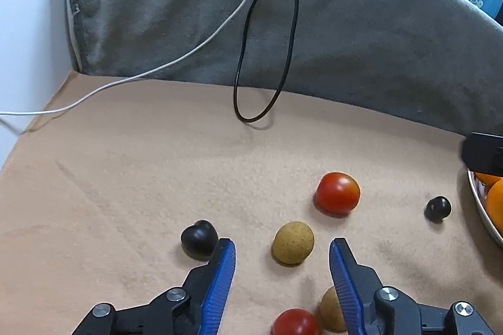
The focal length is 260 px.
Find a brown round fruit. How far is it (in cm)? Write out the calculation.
Location: (293, 242)
Endpoints: (278, 263), (307, 224)
Apparent span = sqrt((307 - 278)^2 + (263 - 224)^2) = 49 px
Actual span: about 3.1 cm
Depth = focal length * actual span / apparent span = 260 * 3.1 / 49 = 16.4 cm
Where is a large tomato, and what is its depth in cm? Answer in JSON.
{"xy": [337, 192], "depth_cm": 18.3}
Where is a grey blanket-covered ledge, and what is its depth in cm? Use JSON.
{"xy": [330, 20], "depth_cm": 22.8}
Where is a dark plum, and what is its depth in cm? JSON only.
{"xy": [199, 238], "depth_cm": 14.5}
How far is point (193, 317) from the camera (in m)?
0.069
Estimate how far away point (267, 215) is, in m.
0.183
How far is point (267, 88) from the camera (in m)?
0.289
